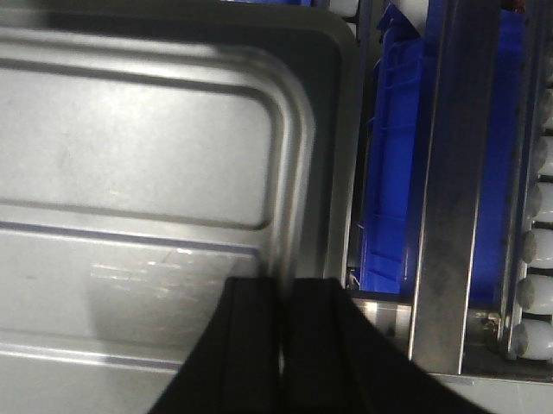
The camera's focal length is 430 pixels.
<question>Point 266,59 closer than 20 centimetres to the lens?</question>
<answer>yes</answer>
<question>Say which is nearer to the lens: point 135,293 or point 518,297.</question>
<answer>point 135,293</answer>
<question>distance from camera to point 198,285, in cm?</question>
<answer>13.3</answer>
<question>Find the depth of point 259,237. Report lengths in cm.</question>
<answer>12.7</answer>
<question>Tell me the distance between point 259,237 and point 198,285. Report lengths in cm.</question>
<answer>2.5</answer>
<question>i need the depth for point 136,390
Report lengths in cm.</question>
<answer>14.4</answer>
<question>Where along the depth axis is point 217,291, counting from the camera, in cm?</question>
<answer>13.2</answer>
